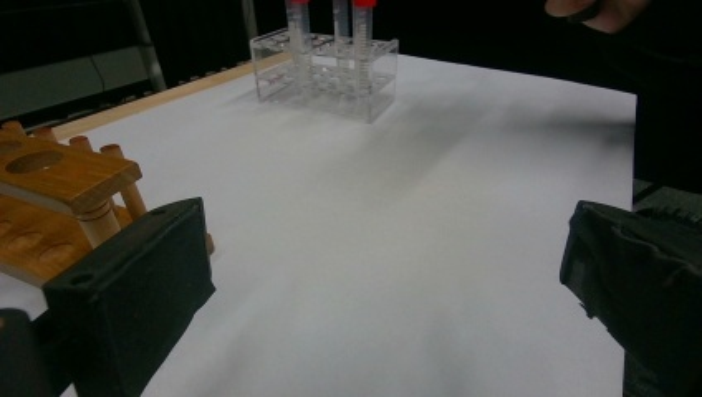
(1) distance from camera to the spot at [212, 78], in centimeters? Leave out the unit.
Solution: 59.9
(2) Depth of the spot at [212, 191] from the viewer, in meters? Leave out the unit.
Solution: 0.300
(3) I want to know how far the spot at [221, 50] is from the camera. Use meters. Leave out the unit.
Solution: 2.446
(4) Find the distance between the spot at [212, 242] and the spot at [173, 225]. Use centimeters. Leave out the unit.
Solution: 18.2
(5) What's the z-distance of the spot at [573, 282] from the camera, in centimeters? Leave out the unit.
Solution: 8.4
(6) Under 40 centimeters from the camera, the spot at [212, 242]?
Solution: yes
